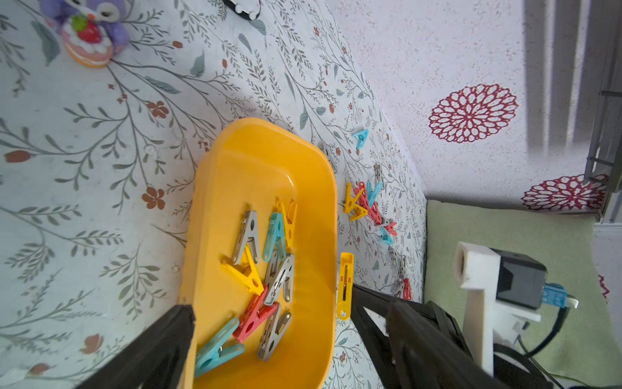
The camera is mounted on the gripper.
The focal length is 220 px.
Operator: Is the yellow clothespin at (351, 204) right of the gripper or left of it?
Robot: right
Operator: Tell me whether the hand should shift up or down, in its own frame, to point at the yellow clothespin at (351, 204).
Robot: down
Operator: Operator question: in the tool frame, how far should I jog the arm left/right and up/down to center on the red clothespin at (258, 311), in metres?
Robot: left: 0.041 metres, then down: 0.131 metres
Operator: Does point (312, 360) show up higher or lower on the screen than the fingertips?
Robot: lower
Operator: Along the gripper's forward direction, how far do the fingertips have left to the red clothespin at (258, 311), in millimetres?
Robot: ~97 millimetres
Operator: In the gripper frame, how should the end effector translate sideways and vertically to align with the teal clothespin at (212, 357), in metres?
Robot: left: 0.075 metres, then down: 0.128 metres
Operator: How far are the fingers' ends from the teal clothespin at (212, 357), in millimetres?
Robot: ~157 millimetres
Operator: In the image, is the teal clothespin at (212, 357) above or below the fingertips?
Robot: below
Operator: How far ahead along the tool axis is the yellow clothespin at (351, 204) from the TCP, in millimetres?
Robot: ~287 millimetres
